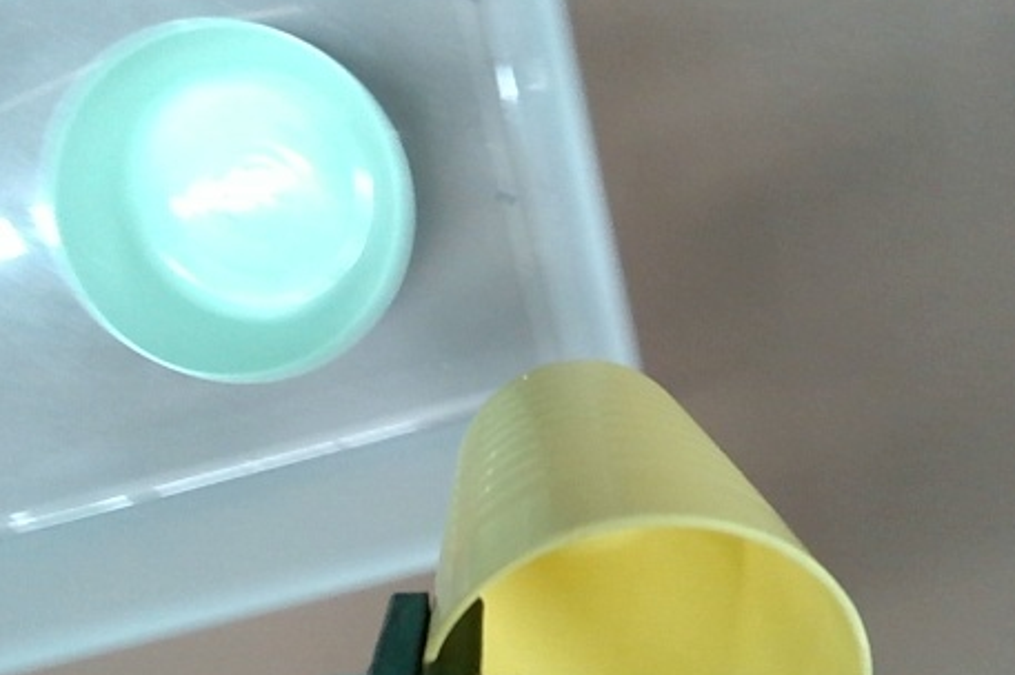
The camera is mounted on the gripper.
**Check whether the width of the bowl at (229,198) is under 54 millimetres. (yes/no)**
No

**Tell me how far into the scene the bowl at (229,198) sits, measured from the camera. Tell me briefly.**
Approximately 330 millimetres.

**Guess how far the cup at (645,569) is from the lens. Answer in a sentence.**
That's 215 millimetres.

